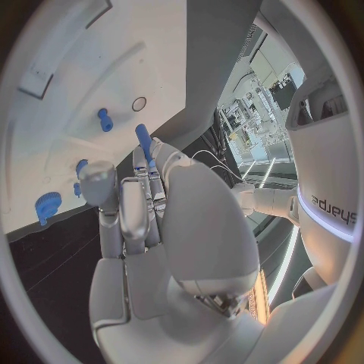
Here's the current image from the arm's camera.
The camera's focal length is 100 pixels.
* **deeper of the spot at column 163, row 114 and the spot at column 130, row 121:** the spot at column 163, row 114
* **depth offset the spot at column 203, row 145 relative to the spot at column 152, row 70:** 56 cm
* **d(the spot at column 163, row 114, the spot at column 218, row 156):** 55 cm
* **the spot at column 218, row 156 range from camera:** 65 cm
* **viewer distance to the spot at column 117, row 78:** 7 cm
